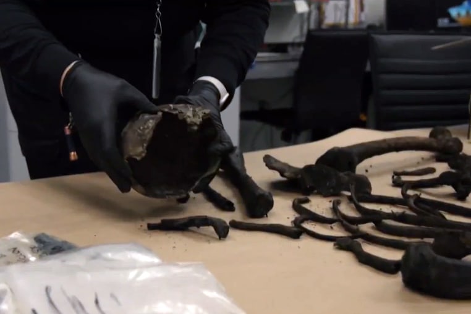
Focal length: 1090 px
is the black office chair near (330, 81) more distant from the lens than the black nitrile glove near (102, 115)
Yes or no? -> Yes
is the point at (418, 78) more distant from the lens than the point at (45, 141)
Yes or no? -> Yes
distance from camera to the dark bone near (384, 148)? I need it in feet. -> Approximately 8 feet.
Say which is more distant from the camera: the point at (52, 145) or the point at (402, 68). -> My answer is the point at (402, 68).
